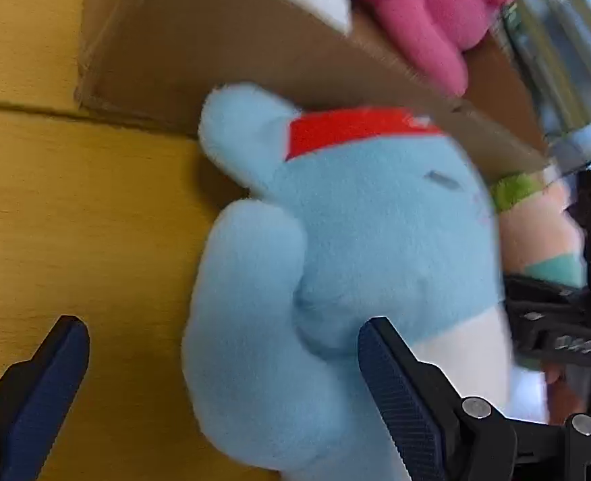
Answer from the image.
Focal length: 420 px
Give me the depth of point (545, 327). 6.9 inches.
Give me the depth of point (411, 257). 5.2 inches.
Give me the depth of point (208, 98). 6.2 inches.
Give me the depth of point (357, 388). 5.1 inches.
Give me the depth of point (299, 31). 5.2 inches.
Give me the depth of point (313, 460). 4.9 inches.
